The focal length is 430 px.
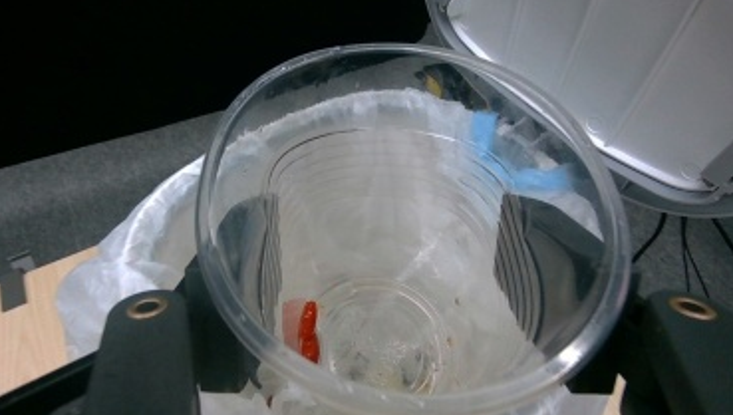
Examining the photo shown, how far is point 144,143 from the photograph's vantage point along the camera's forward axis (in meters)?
1.38

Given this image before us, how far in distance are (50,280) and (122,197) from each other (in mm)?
942

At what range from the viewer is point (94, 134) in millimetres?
1284

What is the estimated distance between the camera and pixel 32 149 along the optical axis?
124.6cm

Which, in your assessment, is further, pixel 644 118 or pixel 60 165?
pixel 60 165

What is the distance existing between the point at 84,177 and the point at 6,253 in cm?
28.8

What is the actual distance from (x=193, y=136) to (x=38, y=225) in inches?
20.15

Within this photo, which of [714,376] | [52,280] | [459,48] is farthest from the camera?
[52,280]

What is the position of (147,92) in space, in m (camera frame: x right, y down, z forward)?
(-0.643, -0.339, 1.235)

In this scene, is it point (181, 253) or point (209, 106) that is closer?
point (181, 253)

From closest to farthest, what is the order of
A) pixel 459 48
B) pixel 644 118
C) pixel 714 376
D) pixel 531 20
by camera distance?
pixel 714 376, pixel 644 118, pixel 531 20, pixel 459 48

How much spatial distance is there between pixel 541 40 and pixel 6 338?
19.49 inches

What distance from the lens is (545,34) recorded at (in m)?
0.20

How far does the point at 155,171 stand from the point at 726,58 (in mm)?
1416

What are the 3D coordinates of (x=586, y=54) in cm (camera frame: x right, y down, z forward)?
(9.3, -6.5, 18.3)

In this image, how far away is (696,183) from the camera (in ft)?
0.56

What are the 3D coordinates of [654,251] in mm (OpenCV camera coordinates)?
(805, 122, 1234)

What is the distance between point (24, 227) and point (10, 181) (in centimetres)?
19.2

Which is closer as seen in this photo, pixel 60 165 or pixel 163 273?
pixel 163 273

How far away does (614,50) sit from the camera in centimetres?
17.2

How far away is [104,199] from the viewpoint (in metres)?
1.25

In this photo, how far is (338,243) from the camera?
16.4 cm

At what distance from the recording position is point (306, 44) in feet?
4.29
